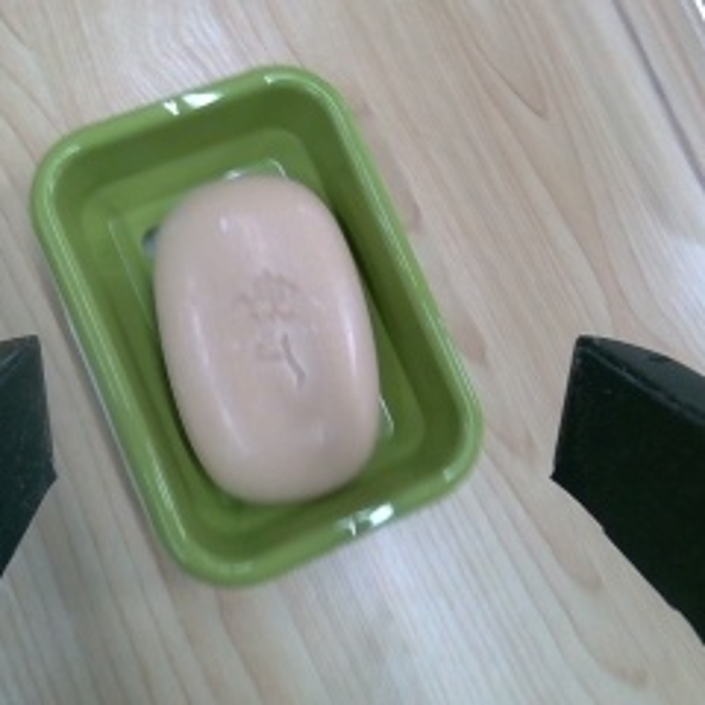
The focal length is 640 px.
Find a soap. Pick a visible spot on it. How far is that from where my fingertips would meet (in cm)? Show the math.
Where the fingertips would meet: at (319, 389), depth ≈ 11.2 cm
Soap: at (268, 336), depth ≈ 16.7 cm
Ahead = object depth - fingertip depth = 16.7 - 11.2 = 5.5 cm
Right of the fingertips ≈ -0.9 cm
Down from the fingertips ≈ -1.1 cm
Straight-line distance = sqrt(ahead^2 + right^2 + down^2) = sqrt(5.5^2 + (-0.9)^2 + (-1.1)^2) = 5.7 cm
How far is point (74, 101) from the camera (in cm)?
20.6
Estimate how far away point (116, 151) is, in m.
0.18
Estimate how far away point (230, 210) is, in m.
0.17
